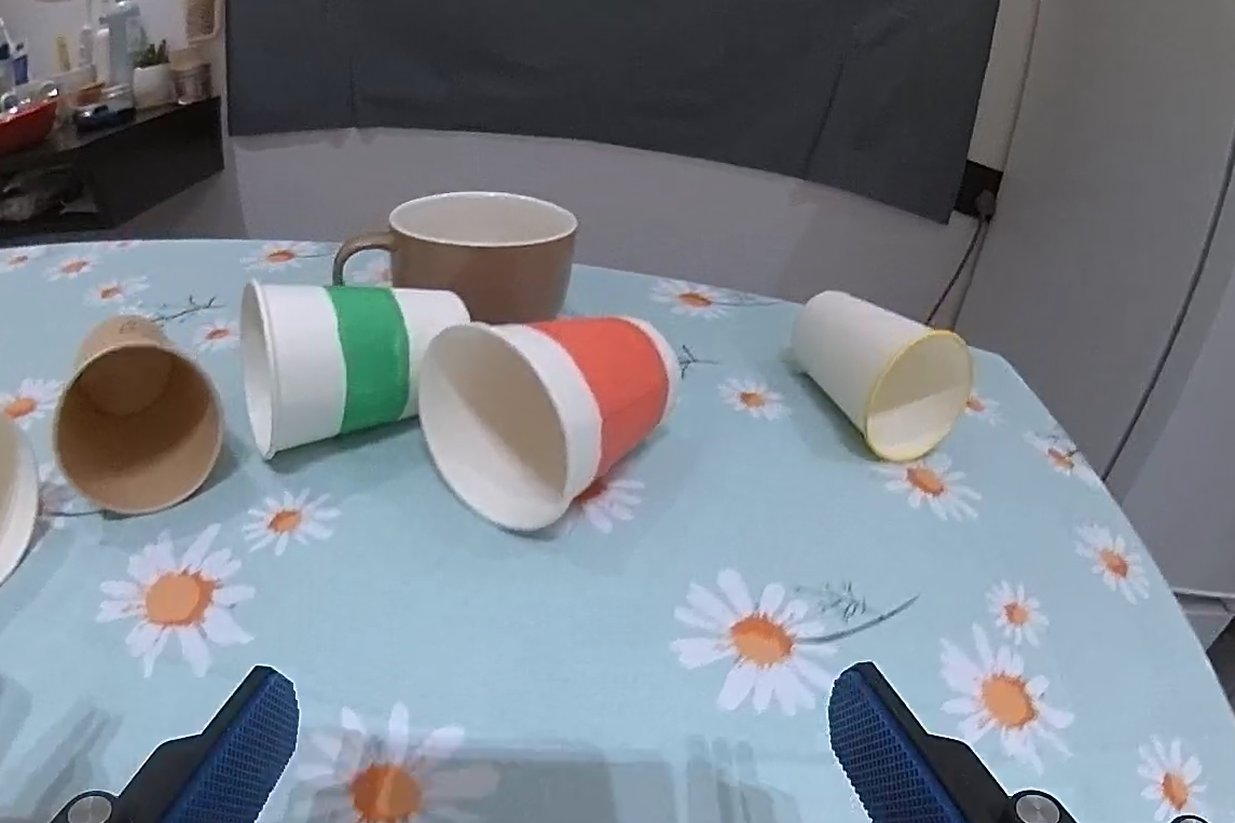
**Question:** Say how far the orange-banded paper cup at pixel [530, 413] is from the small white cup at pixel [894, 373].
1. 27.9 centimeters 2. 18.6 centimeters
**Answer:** 2

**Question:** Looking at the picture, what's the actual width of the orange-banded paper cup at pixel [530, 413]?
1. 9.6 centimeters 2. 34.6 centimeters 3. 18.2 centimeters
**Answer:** 1

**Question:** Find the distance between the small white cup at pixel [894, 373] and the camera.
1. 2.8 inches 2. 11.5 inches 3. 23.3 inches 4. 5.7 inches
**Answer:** 2

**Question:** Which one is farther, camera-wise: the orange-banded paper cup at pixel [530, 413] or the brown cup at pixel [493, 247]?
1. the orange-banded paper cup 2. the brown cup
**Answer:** 2

